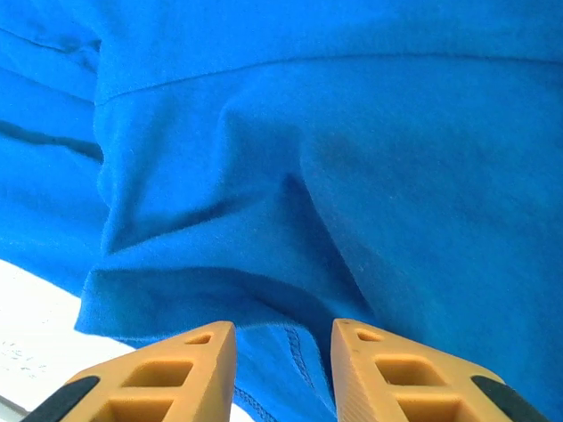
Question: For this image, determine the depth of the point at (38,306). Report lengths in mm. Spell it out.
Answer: two hundred seven millimetres

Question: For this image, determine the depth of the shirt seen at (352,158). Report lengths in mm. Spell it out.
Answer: ninety-two millimetres

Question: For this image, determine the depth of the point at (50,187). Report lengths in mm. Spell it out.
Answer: one hundred sixty-seven millimetres

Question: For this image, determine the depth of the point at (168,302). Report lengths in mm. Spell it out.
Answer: one hundred twenty-two millimetres

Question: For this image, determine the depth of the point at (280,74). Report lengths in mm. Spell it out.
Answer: ninety-eight millimetres

